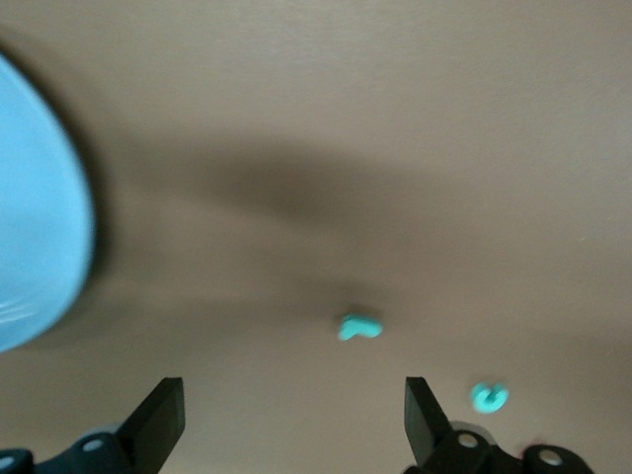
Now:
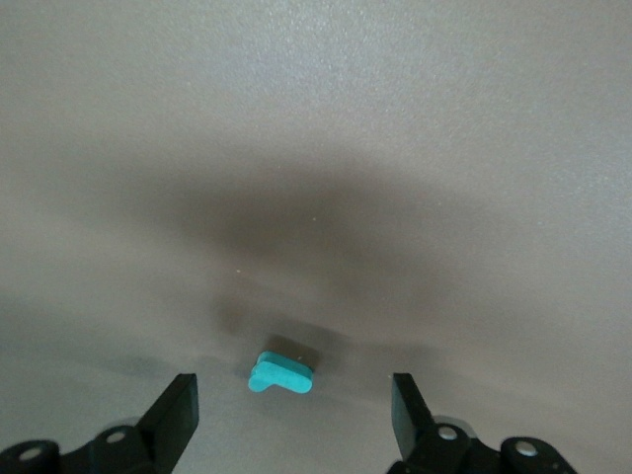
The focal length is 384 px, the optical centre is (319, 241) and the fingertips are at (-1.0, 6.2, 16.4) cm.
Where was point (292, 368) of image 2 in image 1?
[367, 321]
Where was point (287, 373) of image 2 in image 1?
[365, 325]
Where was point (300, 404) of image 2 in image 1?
[374, 344]
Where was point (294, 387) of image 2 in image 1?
[370, 333]
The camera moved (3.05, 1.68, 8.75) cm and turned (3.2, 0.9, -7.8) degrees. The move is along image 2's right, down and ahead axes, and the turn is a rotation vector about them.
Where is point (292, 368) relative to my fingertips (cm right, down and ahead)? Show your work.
Match in image 1: (367, 321)
Lens distortion: small
With the camera's turn undone = (367, 321) rotated by (-3.2, -0.9, 7.8) degrees = (349, 349)
Shift in x = 349 - 292 = 57 px
Pixels from centre = 349 - 319 = 30 px
Depth = (focal length * move right - pixels from centre * move ahead) / shift = (384 * 3.05 - 30 * 8.75) / 57 = (1171.2 - 262.5) / 57 = 908.7 / 57 = 15.9 cm
Right of the camera = (x - centre x) * depth / focal length = (292 - 319) * 15.9 / 384 = -1.1 cm
Down from the camera = (y - centre y) * depth / focal length = (368 - 241) * 15.9 / 384 = 5.3 cm
From the fingertips = (right, down, depth) - fingertips = (-1.1, 5.3, 15.9) - (-1.0, 6.2, 16.4) = (-0.1, -0.9, -0.5) cm
Between the fingers? yes
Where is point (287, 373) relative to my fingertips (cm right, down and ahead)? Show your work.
Match in image 1: (365, 325)
Lens distortion: small
With the camera's turn undone = (365, 325) rotated by (-3.2, -0.9, 7.8) degrees = (346, 353)
Shift in x = 346 - 287 = 59 px
Pixels from centre = 346 - 319 = 27 px
Depth = (focal length * move right - pixels from centre * move ahead) / shift = (384 * 3.05 - 27 * 8.75) / 59 = (1171.2 - 236.25) / 59 = 934.95 / 59 = 15.8 cm
Right of the camera = (x - centre x) * depth / focal length = (287 - 319) * 15.8 / 384 = -1.3 cm
Down from the camera = (y - centre y) * depth / focal length = (373 - 241) * 15.8 / 384 = 5.4 cm
From the fingertips = (right, down, depth) - fingertips = (-1.3, 5.4, 15.8) - (-1.0, 6.2, 16.4) = (-0.3, -0.8, -0.6) cm
Between the fingers? yes
